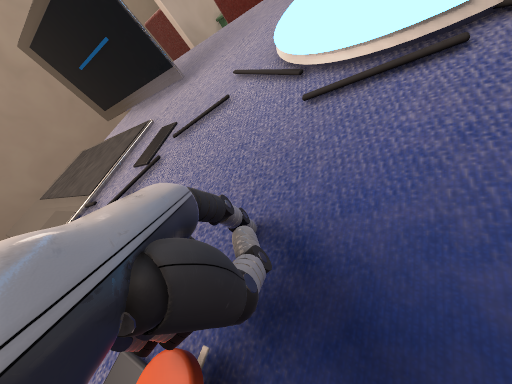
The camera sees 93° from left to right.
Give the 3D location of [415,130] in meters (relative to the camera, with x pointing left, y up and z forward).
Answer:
(-0.160, 0.062, 0.245)

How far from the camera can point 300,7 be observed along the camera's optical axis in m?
0.596

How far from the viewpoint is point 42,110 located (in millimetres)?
2336

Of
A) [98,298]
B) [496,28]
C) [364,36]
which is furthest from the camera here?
[364,36]

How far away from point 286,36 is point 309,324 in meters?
0.554

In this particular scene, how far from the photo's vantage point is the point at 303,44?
448 mm

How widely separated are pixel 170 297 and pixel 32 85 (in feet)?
10.455

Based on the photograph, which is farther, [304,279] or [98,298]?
[304,279]

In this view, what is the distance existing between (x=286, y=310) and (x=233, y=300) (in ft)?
0.342

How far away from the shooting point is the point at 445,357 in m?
0.142

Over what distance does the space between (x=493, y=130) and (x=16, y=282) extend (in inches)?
11.94

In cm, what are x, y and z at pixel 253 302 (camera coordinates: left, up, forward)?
(0.1, -6.4, 14.1)

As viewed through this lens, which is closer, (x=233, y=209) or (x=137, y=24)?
(x=233, y=209)

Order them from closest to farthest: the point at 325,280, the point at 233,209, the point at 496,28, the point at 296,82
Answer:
1. the point at 325,280
2. the point at 233,209
3. the point at 496,28
4. the point at 296,82

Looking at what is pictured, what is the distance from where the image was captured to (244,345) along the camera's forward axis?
0.212 m

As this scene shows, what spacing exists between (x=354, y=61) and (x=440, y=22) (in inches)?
4.36

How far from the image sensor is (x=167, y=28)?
2.428 metres

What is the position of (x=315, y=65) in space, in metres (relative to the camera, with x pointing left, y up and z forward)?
(-0.106, 0.225, 0.433)

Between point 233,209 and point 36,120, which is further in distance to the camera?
point 36,120

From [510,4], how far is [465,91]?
0.415 ft

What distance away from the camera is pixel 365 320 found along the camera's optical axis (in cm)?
17.4

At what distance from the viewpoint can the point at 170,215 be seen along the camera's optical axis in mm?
127

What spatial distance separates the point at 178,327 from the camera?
102 millimetres
